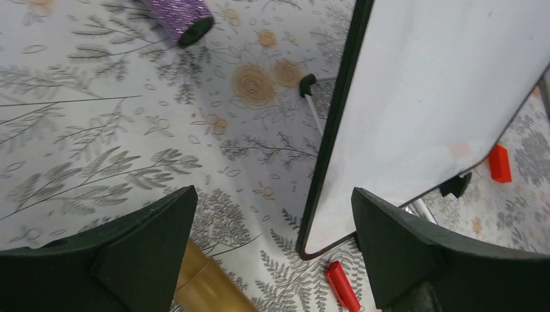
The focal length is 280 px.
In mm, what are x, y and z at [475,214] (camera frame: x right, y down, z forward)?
(251, 70, 348)

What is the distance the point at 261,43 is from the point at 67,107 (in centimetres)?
16.5

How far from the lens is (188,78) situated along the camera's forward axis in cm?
21.8

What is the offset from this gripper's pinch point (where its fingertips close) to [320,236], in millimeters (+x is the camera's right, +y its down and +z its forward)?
(33, 35, 43)

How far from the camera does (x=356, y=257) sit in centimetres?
24.8

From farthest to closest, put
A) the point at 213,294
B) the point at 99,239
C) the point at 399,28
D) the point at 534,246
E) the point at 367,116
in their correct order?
1. the point at 534,246
2. the point at 213,294
3. the point at 367,116
4. the point at 399,28
5. the point at 99,239

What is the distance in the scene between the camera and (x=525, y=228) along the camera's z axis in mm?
397

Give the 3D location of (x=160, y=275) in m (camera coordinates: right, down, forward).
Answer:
(-0.044, 0.044, 0.104)

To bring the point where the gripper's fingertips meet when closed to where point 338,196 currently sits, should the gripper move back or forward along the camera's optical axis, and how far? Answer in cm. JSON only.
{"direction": "forward", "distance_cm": 2.4}

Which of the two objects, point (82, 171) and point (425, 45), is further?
point (82, 171)

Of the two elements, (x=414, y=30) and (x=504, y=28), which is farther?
(x=504, y=28)

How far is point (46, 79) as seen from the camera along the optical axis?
0.174 metres

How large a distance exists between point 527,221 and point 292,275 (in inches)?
15.83

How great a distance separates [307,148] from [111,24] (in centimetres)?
18.0

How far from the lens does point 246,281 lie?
0.199 metres

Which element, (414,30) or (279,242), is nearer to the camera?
(414,30)

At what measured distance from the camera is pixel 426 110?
175 millimetres

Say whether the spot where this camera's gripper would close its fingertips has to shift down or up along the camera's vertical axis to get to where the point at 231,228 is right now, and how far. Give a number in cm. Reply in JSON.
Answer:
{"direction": "down", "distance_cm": 3.2}

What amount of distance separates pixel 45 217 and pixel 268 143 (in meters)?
0.155

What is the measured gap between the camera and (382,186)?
20.5cm

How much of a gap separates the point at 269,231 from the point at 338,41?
0.732ft

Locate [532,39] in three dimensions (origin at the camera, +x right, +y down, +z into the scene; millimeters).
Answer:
(196, -91, 212)

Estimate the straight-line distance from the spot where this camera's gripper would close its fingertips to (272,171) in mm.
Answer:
83

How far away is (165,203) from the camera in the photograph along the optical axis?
0.114 m

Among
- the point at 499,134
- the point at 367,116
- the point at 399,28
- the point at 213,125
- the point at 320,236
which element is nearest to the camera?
the point at 399,28

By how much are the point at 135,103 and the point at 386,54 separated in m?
0.165

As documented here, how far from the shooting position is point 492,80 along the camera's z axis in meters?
0.212
